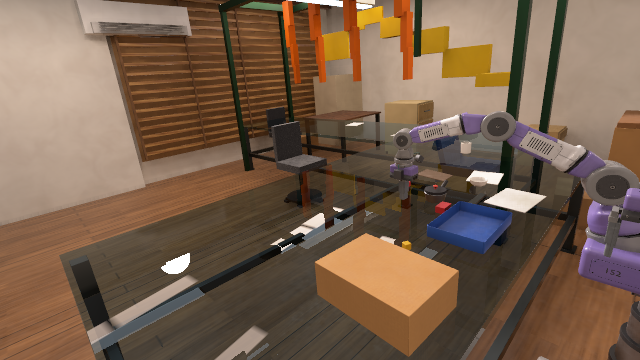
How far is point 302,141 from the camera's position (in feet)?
20.311

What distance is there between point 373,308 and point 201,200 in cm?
382.1

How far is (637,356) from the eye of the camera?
3.034 feet

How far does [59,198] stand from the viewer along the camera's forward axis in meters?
4.309

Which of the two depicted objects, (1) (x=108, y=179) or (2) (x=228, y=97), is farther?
(2) (x=228, y=97)

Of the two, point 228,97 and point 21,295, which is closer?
point 21,295

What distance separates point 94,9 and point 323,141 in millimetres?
4470

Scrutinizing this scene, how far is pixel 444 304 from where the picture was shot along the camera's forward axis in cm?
91.1

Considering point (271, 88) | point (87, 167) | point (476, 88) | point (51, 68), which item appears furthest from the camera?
point (271, 88)

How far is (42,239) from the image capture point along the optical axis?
3.483 meters

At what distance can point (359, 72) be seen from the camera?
368.0 cm

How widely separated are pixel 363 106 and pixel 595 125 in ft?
13.381

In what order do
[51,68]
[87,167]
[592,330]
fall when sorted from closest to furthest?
1. [592,330]
2. [51,68]
3. [87,167]

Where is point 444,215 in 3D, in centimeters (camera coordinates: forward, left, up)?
(148.7, -58.7, -16.7)

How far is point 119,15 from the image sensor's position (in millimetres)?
4274

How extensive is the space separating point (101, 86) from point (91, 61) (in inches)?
13.04

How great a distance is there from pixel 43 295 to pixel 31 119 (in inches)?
104.62

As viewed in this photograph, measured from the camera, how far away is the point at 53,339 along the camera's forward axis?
2.042 meters

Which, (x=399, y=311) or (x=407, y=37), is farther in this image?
(x=407, y=37)

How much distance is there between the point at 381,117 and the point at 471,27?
2.361 metres

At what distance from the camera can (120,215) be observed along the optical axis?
397.7 cm

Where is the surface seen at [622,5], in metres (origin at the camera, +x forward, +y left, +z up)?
(3.908, -3.746, 2.161)

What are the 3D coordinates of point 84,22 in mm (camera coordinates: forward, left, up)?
(4034, 3011, 2013)
